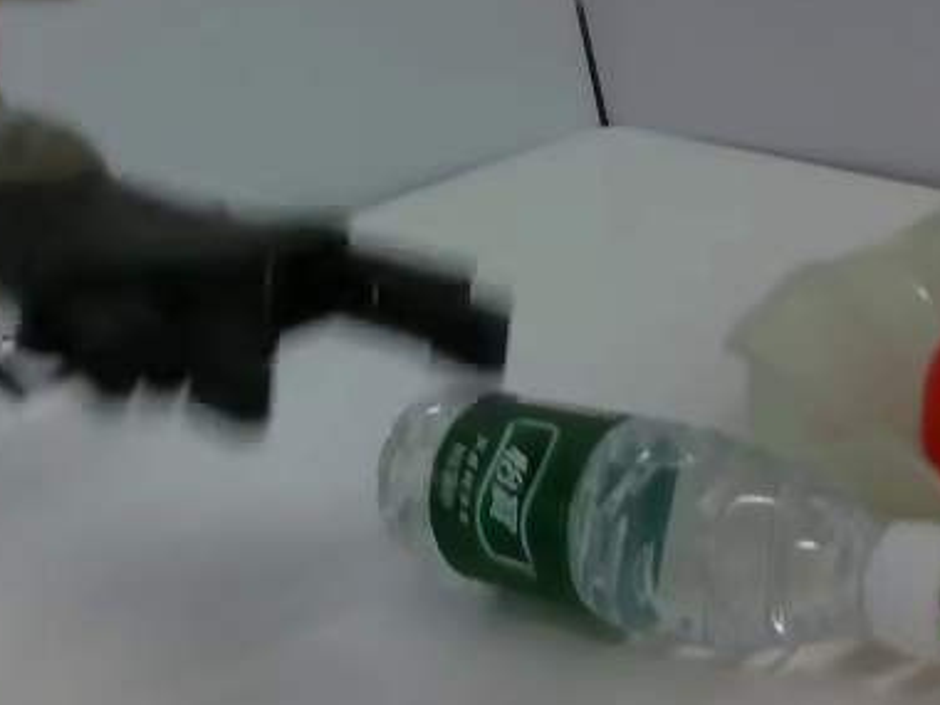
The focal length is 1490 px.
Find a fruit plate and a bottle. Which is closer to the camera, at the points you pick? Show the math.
Fruit plate: at (837, 347), depth ≈ 49.2 cm
Bottle: at (679, 533), depth ≈ 39.4 cm
Compare the depths: 39.4 < 49.2
Answer: bottle
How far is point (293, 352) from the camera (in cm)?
73.0
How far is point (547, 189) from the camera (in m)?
0.88
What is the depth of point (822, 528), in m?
0.38
